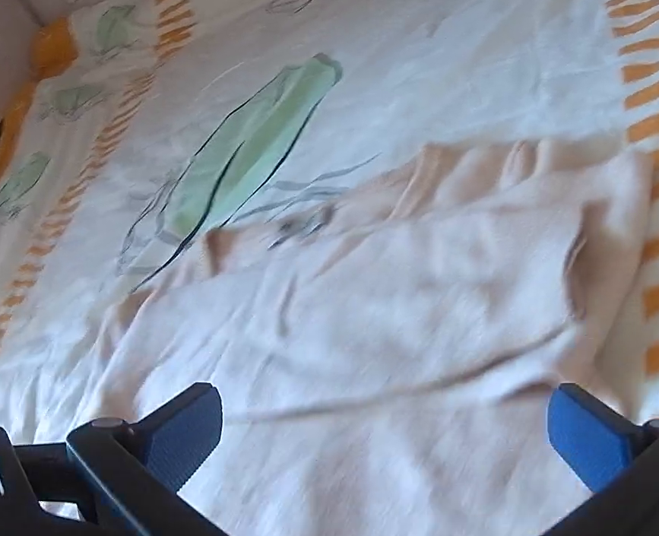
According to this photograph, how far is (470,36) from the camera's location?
0.446m

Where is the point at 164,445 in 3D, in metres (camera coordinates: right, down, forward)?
(-0.034, 0.036, 0.109)

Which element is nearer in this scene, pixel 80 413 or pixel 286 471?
pixel 286 471

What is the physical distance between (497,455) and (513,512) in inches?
1.05

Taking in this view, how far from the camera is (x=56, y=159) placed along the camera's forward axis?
0.979 metres

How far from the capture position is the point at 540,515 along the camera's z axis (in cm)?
18.0

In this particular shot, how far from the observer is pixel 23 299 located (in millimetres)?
725

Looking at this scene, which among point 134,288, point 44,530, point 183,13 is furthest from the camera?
point 183,13

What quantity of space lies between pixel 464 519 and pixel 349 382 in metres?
0.099

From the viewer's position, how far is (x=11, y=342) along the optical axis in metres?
0.656

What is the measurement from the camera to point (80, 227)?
75.2cm

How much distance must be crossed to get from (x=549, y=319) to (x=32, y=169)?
103.2 cm

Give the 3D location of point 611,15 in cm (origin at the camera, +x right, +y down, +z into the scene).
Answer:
(20.9, -19.2, 36.1)

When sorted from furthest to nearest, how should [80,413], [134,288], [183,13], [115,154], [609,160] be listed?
[183,13] > [115,154] > [134,288] > [80,413] > [609,160]

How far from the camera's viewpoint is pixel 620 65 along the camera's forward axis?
1.047 feet

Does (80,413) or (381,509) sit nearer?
(381,509)

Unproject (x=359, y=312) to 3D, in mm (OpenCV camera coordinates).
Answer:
(16, 24, 307)

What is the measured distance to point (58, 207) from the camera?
0.874 m

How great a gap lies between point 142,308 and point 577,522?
434 millimetres

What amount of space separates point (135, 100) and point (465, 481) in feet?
3.150

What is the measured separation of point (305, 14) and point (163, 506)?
2.670 feet

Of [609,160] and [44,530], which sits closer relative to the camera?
[44,530]

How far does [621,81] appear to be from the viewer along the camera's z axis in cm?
30.9
